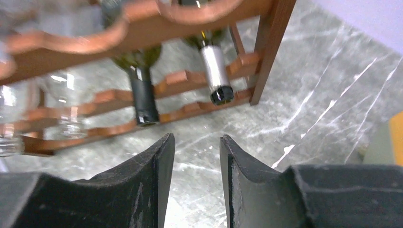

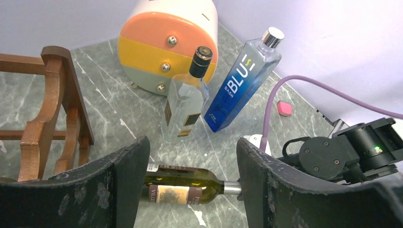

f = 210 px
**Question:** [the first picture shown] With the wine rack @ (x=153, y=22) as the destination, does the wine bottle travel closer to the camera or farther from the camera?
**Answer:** closer

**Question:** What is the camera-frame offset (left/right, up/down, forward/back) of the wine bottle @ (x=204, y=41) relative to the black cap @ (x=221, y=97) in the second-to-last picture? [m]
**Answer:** left by 0.02 meters, up by 0.07 meters, forward by 0.01 meters

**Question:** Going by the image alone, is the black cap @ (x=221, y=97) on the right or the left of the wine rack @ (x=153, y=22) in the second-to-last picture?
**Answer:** right

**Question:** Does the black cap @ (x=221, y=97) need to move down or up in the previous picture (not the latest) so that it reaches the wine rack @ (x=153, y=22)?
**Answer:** up

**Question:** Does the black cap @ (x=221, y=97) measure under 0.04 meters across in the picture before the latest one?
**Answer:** yes

